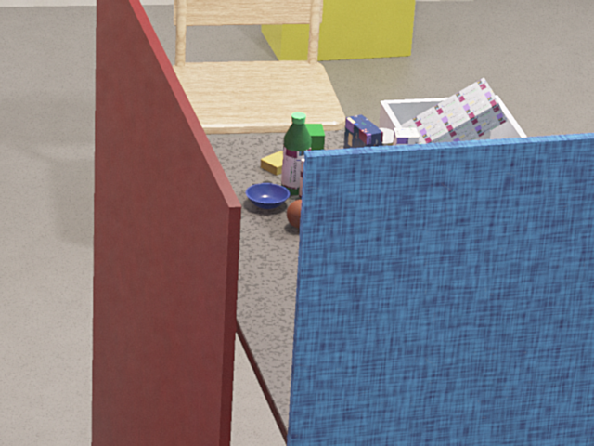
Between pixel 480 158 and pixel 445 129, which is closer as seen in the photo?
pixel 480 158

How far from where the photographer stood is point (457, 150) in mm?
3540

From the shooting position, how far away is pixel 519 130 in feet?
15.181

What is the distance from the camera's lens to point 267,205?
176.67 inches

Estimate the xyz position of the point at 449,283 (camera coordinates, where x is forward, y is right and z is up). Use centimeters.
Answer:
(365.6, 25.1, -10.0)

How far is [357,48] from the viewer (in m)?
7.503

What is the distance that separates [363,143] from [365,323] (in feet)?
2.801

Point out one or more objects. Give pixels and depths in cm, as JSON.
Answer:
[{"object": "box", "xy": [459, 116], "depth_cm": 452.0}, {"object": "bottle", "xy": [294, 152], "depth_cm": 452.9}]

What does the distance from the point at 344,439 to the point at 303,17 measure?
2682mm

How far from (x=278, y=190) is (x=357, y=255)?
0.982m

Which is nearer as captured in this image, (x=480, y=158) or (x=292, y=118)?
(x=480, y=158)

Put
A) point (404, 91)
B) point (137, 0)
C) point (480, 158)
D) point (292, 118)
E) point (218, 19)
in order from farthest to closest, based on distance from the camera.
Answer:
point (404, 91) → point (218, 19) → point (292, 118) → point (137, 0) → point (480, 158)

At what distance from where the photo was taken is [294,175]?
4.553m

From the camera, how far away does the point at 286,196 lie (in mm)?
4525

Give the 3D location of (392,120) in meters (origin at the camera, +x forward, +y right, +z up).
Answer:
(4.639, 0.199, 0.214)

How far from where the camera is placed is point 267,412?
218.10 inches

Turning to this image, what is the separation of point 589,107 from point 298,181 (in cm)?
289.4

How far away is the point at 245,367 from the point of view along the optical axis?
18.774 ft
